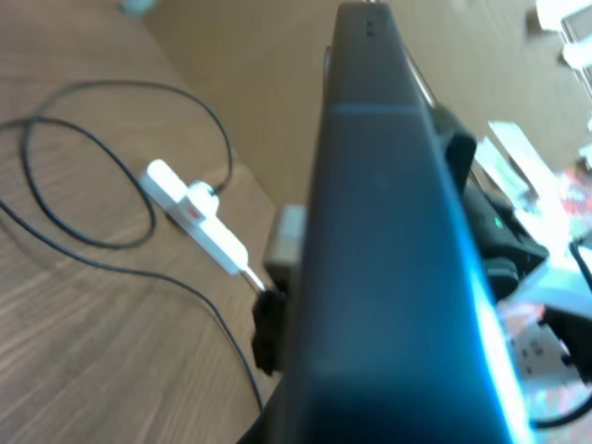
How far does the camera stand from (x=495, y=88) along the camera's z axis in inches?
33.12

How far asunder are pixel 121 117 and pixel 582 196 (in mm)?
976

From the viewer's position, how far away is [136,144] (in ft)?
2.060

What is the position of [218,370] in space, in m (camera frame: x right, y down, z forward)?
(-0.095, 0.185, 0.508)

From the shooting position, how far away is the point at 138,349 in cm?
42.5

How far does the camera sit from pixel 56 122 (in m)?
0.508

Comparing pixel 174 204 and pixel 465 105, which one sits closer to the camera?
pixel 174 204

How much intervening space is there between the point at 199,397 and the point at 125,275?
15.9cm

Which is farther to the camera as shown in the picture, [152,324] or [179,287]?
[179,287]

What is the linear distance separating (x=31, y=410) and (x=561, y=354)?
1.570ft

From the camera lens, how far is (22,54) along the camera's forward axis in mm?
524

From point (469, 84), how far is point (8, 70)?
2.649 feet

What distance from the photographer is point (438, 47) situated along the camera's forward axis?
2.742 ft

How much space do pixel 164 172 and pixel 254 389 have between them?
13.11 inches

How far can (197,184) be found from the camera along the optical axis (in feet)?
2.003

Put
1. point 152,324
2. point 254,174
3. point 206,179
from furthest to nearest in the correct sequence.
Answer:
point 254,174, point 206,179, point 152,324

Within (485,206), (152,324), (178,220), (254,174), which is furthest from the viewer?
(254,174)

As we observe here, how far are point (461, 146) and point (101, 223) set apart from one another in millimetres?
412

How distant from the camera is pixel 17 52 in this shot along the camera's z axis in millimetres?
521

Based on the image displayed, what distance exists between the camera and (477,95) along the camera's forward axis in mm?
852

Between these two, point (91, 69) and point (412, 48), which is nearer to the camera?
point (91, 69)

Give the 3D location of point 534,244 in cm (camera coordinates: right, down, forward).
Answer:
(16.3, 1.6, 25.9)

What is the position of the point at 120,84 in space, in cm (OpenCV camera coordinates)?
(-28.9, -22.8, 68.9)
